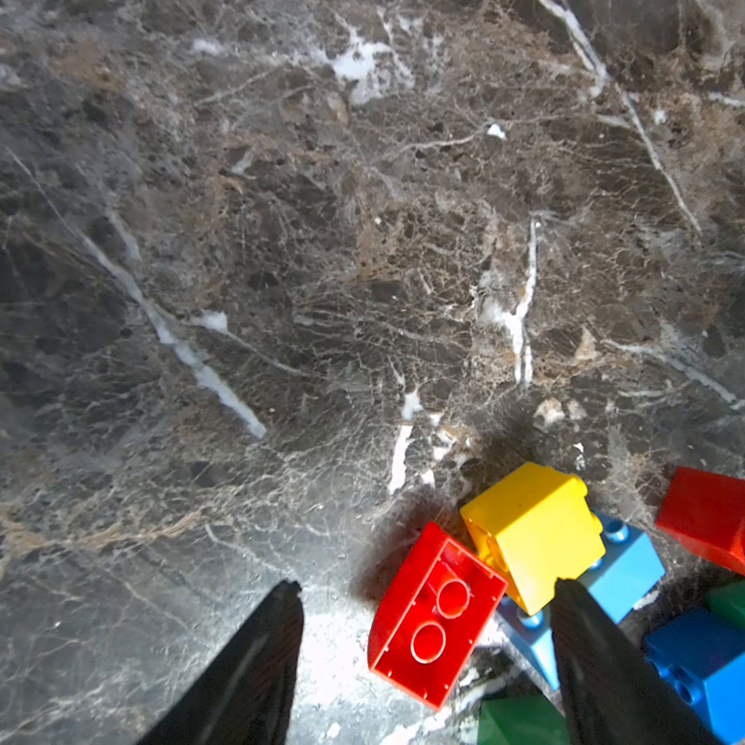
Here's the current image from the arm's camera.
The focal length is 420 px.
offset from gripper axis to the small square green plastic brick at pixel <743, 601> - Right 15.7 cm, then down 10.1 cm.
lateral move to align with the blue brick at pixel <706, 655> - Right 12.7 cm.
gripper-frame up/down to the blue brick at pixel <706, 655> - Down 10.5 cm.
left/right shift for the yellow brick at pixel <532, 523> - Right 4.0 cm.
